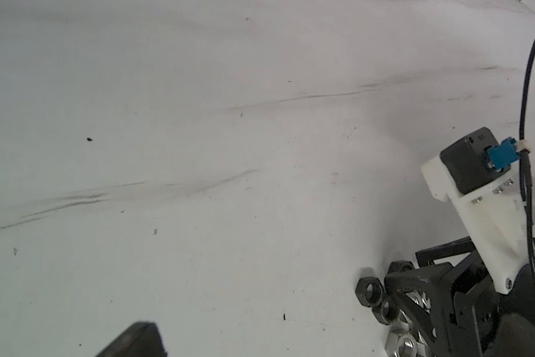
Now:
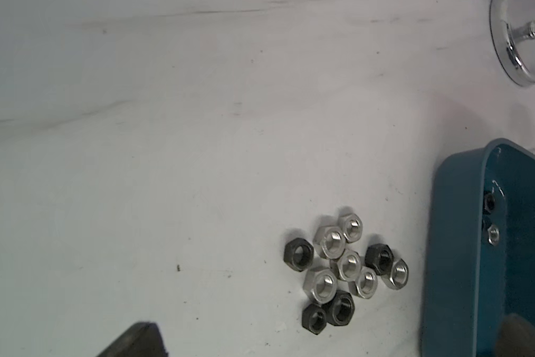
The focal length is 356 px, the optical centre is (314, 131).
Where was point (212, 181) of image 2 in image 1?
[313, 242]
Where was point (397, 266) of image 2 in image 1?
hidden
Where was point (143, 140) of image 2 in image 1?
[263, 204]
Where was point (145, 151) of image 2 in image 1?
[264, 213]
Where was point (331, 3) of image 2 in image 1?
[413, 85]
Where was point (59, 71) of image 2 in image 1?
[208, 146]
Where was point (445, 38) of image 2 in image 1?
[516, 113]
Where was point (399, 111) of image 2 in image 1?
hidden
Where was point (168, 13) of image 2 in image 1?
[285, 98]
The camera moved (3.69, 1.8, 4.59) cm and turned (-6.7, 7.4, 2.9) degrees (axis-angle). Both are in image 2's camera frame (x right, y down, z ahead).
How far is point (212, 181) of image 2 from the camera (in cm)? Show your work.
Match in image 1: (313, 242)
Lens distortion: small, but non-square pixels can throw off triangulation
Estimated depth ~ 25.3 cm
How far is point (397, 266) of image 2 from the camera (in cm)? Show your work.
Match in image 1: hidden, so can't triangulate
Estimated depth ~ 34.1 cm
